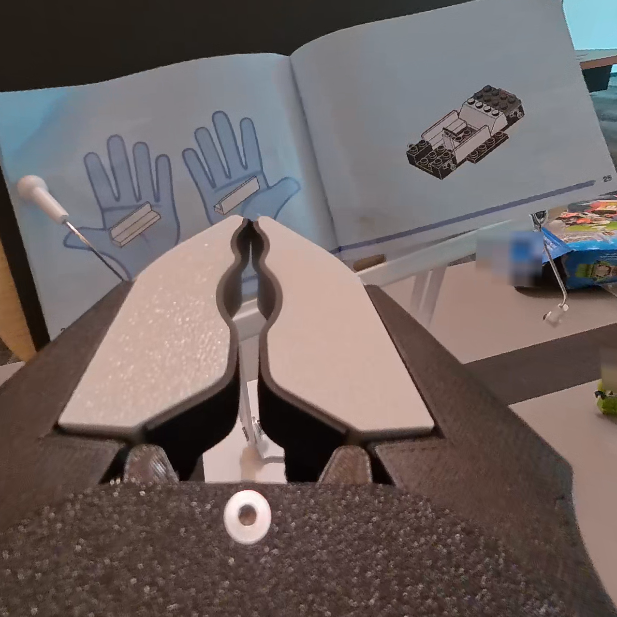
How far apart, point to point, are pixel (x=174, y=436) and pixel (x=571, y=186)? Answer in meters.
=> 0.205m.
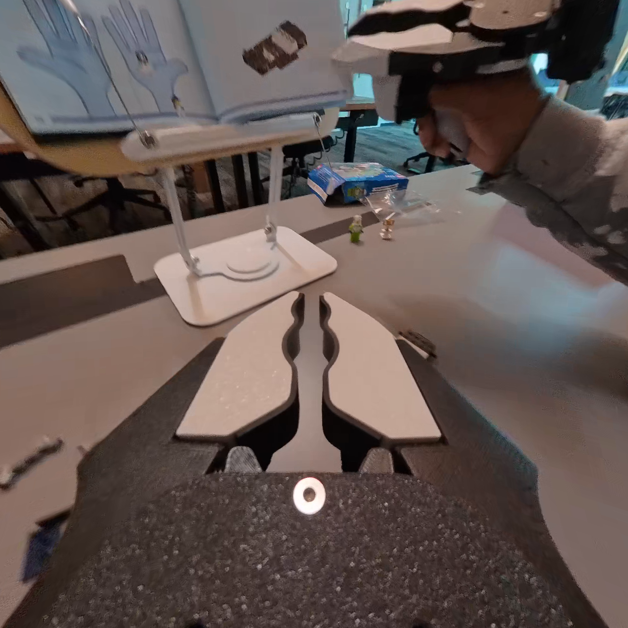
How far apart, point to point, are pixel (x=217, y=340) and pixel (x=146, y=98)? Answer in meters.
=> 0.227m.
